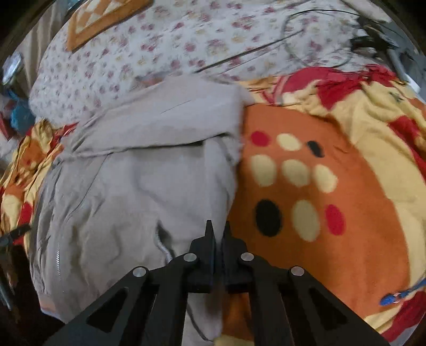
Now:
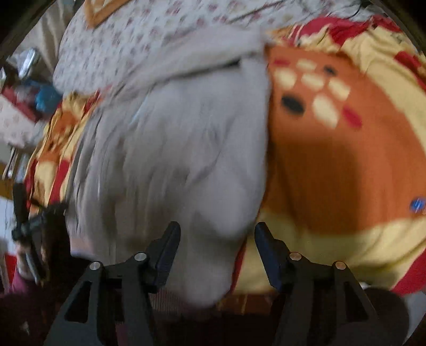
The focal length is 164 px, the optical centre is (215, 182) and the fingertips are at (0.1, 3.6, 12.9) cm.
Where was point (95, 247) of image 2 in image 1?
[61, 315]
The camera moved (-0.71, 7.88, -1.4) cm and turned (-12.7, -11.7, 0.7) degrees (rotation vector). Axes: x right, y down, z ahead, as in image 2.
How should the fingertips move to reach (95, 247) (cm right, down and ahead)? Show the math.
Match in image 1: (61, 315)
Lens distortion: too large to triangulate
Estimated depth ≈ 18.3 cm
Right of the camera ≈ -18.1 cm
Down from the camera ≈ 9.9 cm
From the fingertips = (right, down, depth) - fingertips = (-18.1, 9.9, 18.3) - (0.1, 3.6, 12.9) = (-18.2, 6.3, 5.4) cm
Between the fingers? no
